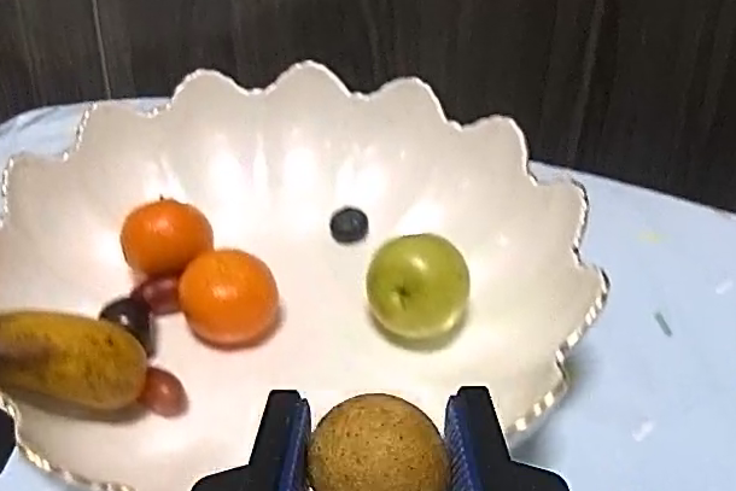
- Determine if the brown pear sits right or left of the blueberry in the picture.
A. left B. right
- A. left
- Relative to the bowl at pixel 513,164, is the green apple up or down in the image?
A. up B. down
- B. down
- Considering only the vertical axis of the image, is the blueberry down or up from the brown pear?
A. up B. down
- A. up
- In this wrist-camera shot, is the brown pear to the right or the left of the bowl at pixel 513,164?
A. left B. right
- A. left
